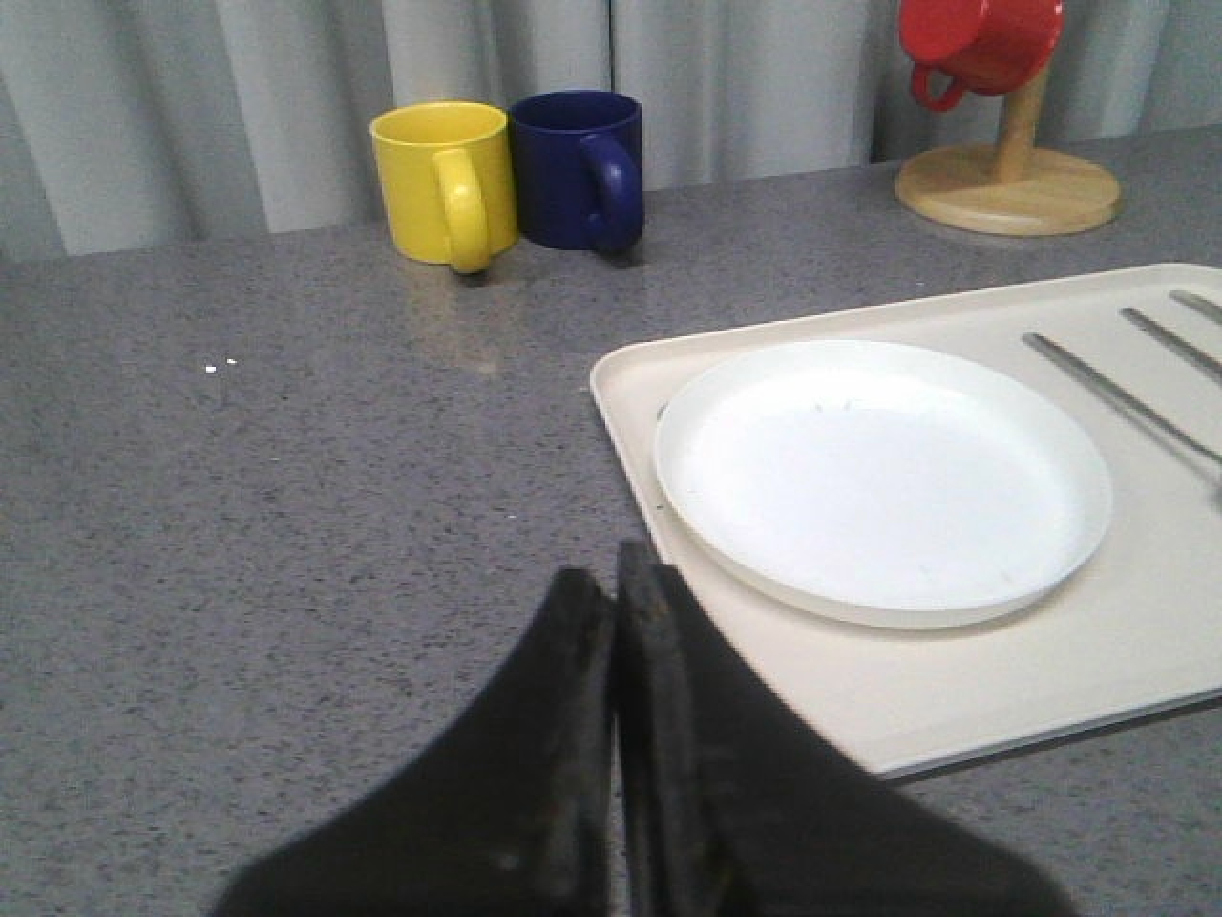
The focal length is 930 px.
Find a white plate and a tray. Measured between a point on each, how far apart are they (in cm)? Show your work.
White plate: pixel (898, 482), depth ≈ 40.8 cm
Tray: pixel (1121, 644), depth ≈ 33.4 cm
Offset in the image plane ≈ 7.6 cm
Depth offset = 40.8 - 33.4 = 7.4 cm
Straight-line distance = √(offset in the image plane² + depth offset²) = √(7.6² + 7.4²) = 10.6 cm
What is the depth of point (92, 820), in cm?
29.5
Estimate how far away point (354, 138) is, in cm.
66.6
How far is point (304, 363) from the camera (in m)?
0.52
